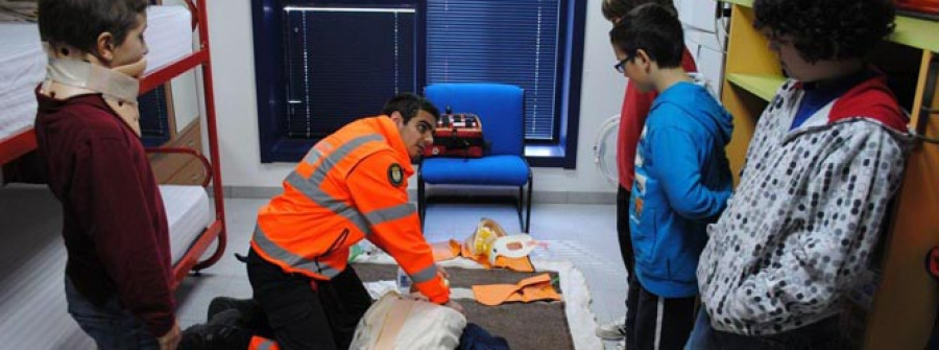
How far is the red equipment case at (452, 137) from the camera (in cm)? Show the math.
Opposite edges: (426, 149), (484, 149)
True span ≈ 30.3 cm
Span in pixels = 484 - 426 = 58 px
Focal length ≈ 740 px
Distance = focal length · true span / span in pixels = 740 · 30.3 / 58 = 386.6 cm
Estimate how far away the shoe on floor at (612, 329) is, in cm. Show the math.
Opposite edges: (596, 328), (625, 328)
True span ≈ 11.2 cm
Span in pixels = 625 - 596 = 29 px
Distance = focal length · true span / span in pixels = 740 · 11.2 / 29 = 285.8 cm
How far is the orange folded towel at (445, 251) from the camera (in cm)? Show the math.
Opposite edges: (432, 252), (461, 246)
True span ≈ 14.6 cm
Span in pixels = √((461 - 432)² + (252 - 246)²) = 30 px
Distance = focal length · true span / span in pixels = 740 · 14.6 / 30 = 360.1 cm
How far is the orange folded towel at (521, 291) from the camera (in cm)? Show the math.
Opposite edges: (472, 293), (555, 287)
True span ≈ 35.7 cm
Span in pixels = √((555 - 472)² + (293 - 287)²) = 83 px
Distance = focal length · true span / span in pixels = 740 · 35.7 / 83 = 318.3 cm
